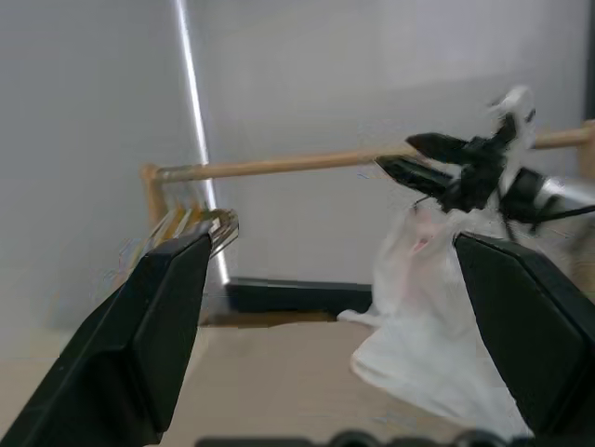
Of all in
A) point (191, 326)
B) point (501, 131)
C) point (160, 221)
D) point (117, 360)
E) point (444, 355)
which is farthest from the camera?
point (160, 221)

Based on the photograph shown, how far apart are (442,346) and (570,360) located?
51.4 centimetres

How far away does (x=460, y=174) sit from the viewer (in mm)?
393

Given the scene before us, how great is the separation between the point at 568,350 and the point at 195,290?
7.7 centimetres

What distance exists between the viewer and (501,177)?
0.368m

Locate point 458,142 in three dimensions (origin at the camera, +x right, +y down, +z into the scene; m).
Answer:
(0.179, -0.090, 0.395)

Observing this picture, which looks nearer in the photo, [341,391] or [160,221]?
[341,391]

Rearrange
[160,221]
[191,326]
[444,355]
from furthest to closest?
1. [160,221]
2. [444,355]
3. [191,326]

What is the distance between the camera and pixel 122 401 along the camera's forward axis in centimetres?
6.4

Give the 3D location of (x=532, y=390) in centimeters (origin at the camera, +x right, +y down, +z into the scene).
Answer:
(4.8, 3.3, 7.2)

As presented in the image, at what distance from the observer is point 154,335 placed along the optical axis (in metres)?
0.067

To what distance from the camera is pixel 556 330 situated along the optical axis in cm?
6.6

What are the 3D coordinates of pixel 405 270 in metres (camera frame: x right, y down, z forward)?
(0.178, 0.073, 0.583)

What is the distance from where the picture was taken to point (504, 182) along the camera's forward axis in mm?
369

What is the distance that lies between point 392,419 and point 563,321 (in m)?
0.461

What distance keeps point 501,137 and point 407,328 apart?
1.082 feet

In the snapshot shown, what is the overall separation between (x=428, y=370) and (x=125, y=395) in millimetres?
531

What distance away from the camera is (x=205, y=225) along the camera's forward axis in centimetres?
79.3

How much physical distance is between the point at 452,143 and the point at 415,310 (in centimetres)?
28.4

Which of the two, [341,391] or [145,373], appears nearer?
[145,373]

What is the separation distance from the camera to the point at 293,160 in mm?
675

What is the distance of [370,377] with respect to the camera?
0.540 meters
